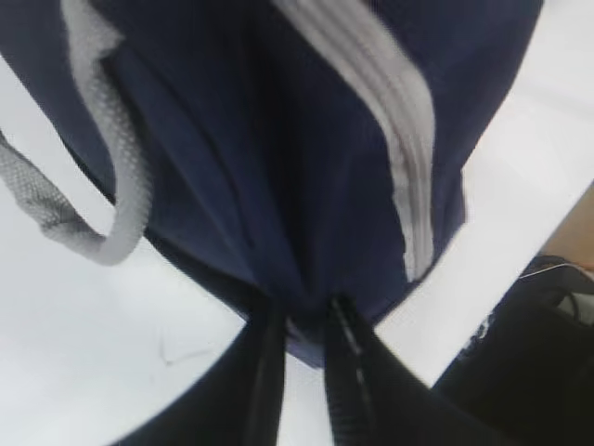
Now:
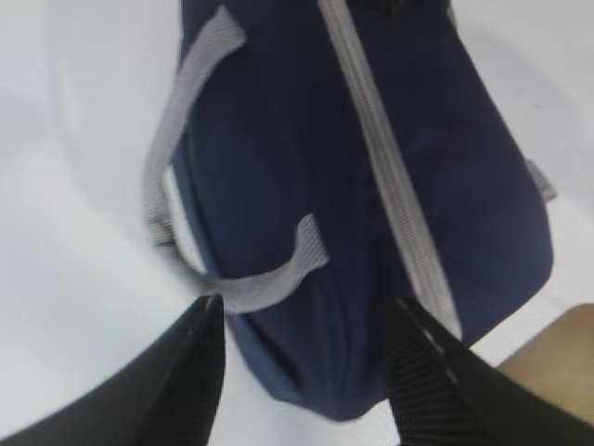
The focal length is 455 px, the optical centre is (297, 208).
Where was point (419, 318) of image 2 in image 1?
on the gripper
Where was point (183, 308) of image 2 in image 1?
[162, 283]
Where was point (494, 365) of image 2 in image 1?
[550, 233]
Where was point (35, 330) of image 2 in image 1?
[23, 353]
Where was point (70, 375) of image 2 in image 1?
[71, 388]
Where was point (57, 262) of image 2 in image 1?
[21, 278]
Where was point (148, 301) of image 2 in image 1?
[124, 288]
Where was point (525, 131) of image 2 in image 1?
out of view
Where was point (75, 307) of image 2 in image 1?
[53, 317]
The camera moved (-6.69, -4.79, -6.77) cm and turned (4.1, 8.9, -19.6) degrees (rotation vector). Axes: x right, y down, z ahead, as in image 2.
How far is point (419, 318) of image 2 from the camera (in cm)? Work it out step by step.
In image 1: it moves with the camera, so can't triangulate
Estimated depth ≈ 10.1 cm
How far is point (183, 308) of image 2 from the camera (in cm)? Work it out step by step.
In image 1: (162, 283)
Lens distortion: small
With the camera's turn undone = (162, 283) rotated by (-4.1, -8.9, 19.6) degrees = (55, 256)
Disparity in x = 55 - 183 = -128 px
Pixels from centre = 55 - 297 = -242 px
Depth = (focal length · move right - pixels from centre · move ahead) / disparity = (455 · (-6.69) - (-242) · (-6.77)) / (-128) = (-3043.95 - 1638.34) / (-128) = -4682.29 / (-128) = 36.6 cm
